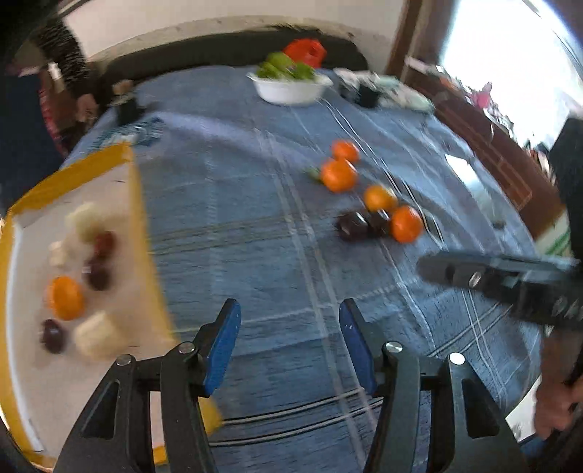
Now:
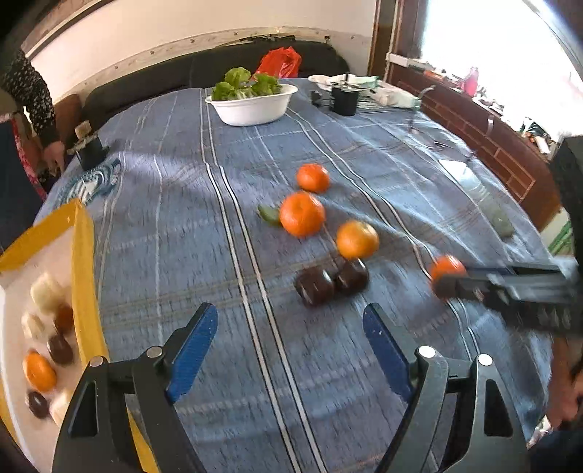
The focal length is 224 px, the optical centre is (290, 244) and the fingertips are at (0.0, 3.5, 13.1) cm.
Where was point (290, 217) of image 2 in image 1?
[334, 175]
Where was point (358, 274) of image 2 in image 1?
[384, 222]
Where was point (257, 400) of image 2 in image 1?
[303, 312]
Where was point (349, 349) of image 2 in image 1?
[376, 278]
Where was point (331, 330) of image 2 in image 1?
[363, 261]
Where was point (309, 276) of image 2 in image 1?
[348, 217]
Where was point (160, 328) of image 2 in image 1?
[215, 251]
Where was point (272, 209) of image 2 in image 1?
[315, 171]
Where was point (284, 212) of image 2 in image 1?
[328, 171]
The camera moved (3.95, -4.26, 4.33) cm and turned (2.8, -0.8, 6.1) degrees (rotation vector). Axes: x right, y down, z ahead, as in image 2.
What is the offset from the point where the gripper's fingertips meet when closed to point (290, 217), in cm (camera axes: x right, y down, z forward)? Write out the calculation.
In image 1: (334, 175)
Lens distortion: small
Corrected for the turn = (334, 175) rotated by (-2.8, 0.8, -6.1) degrees = (330, 182)
Parallax in x = 330 - 290 = 40 px
Pixels from centre = 330 - 290 = 40 px
Depth = (focal length * move right - pixels from centre * move ahead) / parallax = (224 * 3.95 - 40 * 4.33) / 40 = (884.8 - 173.2) / 40 = 711.6 / 40 = 17.8 cm
Right of the camera = (x - centre x) * depth / focal length = (290 - 290) * 17.8 / 224 = 0.0 cm
Down from the camera = (y - centre y) * depth / focal length = (217 - 244) * 17.8 / 224 = -2.1 cm
Offset = (right, down, depth) - fingertips = (0.0, -2.1, 17.8) - (0.0, 3.5, 13.1) = (0.0, -5.6, 4.7) cm
If I closed now, would that point be between the fingertips? no
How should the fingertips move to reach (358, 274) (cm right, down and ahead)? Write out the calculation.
In image 1: (384, 222)
Lens distortion: too large to triangulate
Depth: about 15.4 cm
Right of the camera: about 4.8 cm
Down from the camera: about 2.2 cm
Offset = (right, down, depth) - fingertips = (4.8, 2.2, 15.4) - (0.0, 3.5, 13.1) = (4.8, -1.3, 2.3) cm
If I closed now, would that point be between the fingertips? no
